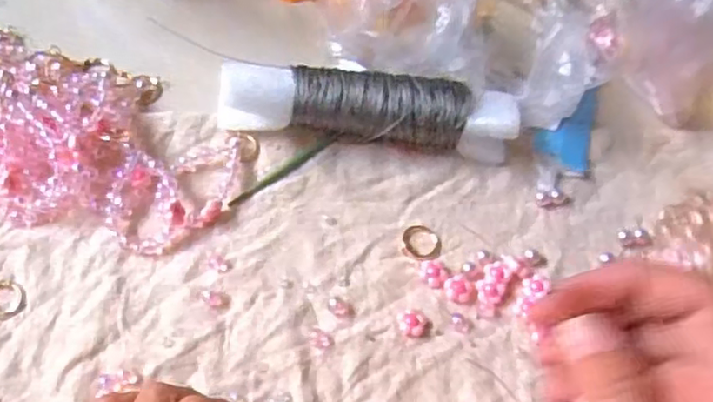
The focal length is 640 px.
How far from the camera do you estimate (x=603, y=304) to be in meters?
0.240

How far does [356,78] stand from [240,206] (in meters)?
0.104

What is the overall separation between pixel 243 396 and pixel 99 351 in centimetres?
8.2

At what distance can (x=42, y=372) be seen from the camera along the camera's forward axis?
31.8 centimetres

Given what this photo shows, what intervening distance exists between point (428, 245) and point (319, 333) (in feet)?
0.281

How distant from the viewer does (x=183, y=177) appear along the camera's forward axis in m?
0.395

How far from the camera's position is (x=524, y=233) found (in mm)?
404

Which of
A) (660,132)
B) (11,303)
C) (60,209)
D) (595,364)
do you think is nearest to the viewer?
(595,364)

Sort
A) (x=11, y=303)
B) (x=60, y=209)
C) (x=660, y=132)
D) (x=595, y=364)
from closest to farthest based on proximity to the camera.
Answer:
1. (x=595, y=364)
2. (x=11, y=303)
3. (x=60, y=209)
4. (x=660, y=132)

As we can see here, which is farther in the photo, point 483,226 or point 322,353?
point 483,226

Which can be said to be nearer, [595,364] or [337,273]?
[595,364]

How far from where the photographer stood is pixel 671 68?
440mm

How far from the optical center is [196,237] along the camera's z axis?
0.372 meters

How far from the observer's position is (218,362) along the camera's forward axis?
33.7 cm

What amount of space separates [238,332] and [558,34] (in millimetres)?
257

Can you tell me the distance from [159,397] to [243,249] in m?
0.125

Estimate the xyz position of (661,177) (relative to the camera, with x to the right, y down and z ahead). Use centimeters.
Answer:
(18.9, -1.3, 43.6)

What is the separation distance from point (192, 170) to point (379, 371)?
0.168 meters

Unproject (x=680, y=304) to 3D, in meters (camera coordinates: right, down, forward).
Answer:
(0.107, 0.035, 0.229)

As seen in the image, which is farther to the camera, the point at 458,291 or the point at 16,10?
the point at 16,10

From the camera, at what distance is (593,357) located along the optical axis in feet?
0.797

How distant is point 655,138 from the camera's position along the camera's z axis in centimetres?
45.2

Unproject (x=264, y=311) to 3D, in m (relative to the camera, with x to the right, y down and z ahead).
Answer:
(-0.052, 0.062, 0.354)
